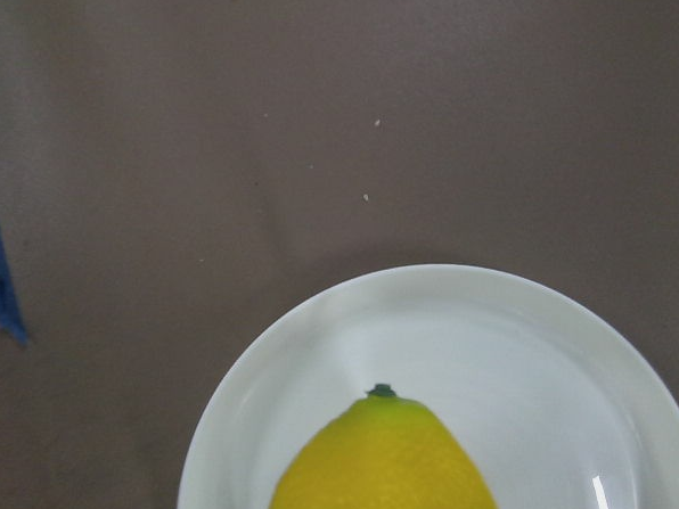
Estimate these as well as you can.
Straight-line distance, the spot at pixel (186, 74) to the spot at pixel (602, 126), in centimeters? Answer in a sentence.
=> The distance from the spot at pixel (186, 74) to the spot at pixel (602, 126) is 19.1 centimeters.
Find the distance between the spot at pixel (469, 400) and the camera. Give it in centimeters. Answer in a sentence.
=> The range from the camera to the spot at pixel (469, 400) is 21.4 centimeters.
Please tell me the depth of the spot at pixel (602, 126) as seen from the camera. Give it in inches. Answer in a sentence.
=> The z-distance from the camera to the spot at pixel (602, 126) is 9.4 inches.
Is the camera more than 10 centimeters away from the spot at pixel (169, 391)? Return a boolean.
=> True
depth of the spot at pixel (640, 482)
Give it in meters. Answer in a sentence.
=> The camera is separated from the spot at pixel (640, 482) by 0.204 meters.
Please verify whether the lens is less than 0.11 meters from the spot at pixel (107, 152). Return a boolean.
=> False
